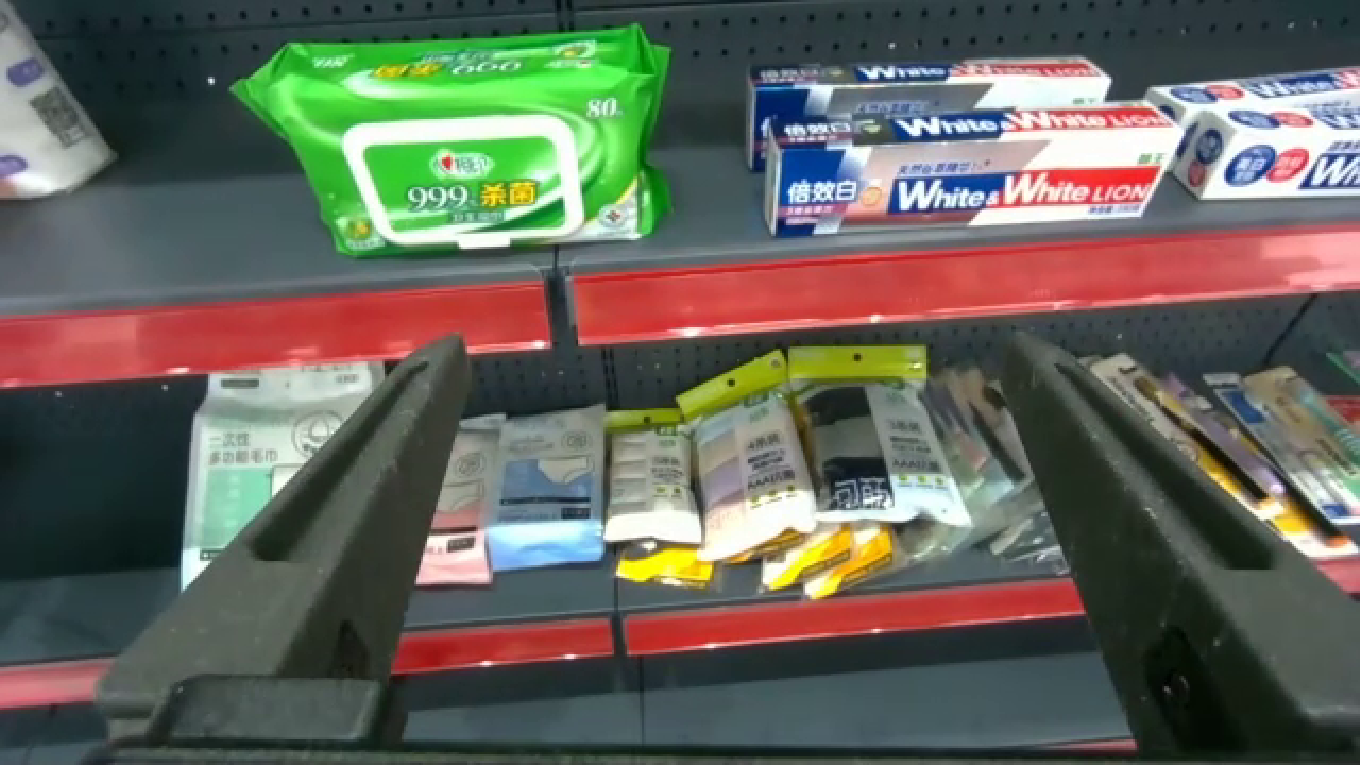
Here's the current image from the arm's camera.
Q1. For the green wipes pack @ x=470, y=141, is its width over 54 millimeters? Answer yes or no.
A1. Yes.

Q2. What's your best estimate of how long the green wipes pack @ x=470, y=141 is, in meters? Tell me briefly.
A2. The estimate for the length of the green wipes pack @ x=470, y=141 is 0.182 meters.

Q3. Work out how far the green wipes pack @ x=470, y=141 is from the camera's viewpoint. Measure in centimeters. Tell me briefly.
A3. The distance between the lens and the green wipes pack @ x=470, y=141 is 35.2 centimeters.

